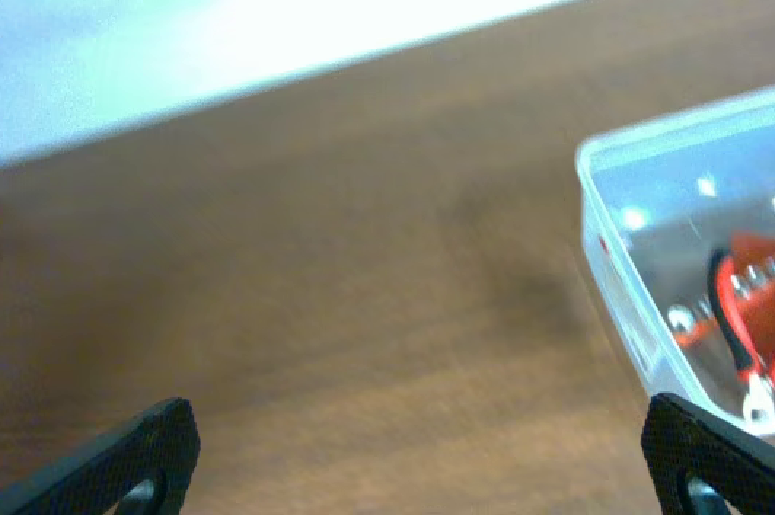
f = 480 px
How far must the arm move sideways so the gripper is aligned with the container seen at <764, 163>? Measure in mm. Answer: 247 millimeters right
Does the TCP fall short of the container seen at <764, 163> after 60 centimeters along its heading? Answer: no
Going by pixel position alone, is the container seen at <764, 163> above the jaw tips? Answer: yes
